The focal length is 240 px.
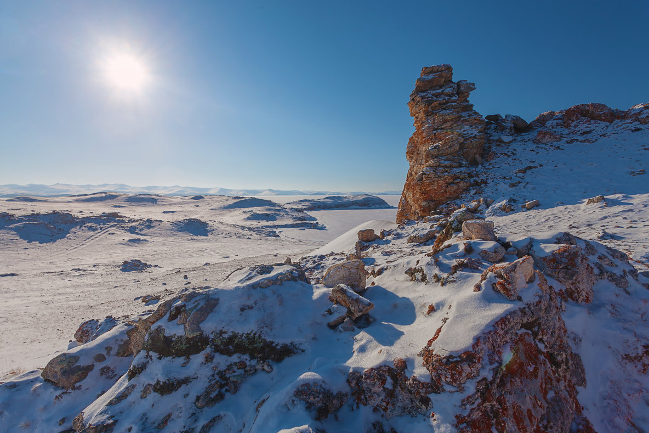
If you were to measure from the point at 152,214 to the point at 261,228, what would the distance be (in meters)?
19.2

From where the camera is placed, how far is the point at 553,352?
2.78 m

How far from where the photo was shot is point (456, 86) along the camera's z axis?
15.2m

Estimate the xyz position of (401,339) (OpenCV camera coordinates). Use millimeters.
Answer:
(1026, 1647, 3212)

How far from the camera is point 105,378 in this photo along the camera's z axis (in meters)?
3.90

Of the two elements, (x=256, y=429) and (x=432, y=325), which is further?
(x=432, y=325)

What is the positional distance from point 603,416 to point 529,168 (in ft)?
44.2

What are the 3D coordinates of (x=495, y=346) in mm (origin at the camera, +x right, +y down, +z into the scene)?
(1761, 1338, 2480)

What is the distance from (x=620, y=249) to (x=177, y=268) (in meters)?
15.9

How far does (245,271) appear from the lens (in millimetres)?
4947

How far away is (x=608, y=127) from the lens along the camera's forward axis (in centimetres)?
1437

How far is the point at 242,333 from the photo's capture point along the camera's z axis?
3.69m

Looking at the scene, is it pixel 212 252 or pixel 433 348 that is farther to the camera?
pixel 212 252

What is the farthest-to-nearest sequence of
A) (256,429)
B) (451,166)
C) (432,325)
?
(451,166) > (432,325) > (256,429)

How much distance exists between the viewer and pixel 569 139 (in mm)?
14539

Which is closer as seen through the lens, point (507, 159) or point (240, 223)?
point (507, 159)

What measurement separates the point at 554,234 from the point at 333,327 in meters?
4.19

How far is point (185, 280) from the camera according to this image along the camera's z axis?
9684mm

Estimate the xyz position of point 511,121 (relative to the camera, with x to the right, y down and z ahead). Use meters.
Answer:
(13.07, -6.67, 16.94)

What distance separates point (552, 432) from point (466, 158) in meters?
14.3

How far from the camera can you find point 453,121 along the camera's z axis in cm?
1441

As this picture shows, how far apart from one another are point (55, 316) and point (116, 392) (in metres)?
6.38

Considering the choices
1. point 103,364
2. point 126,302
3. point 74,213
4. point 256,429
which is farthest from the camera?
point 74,213
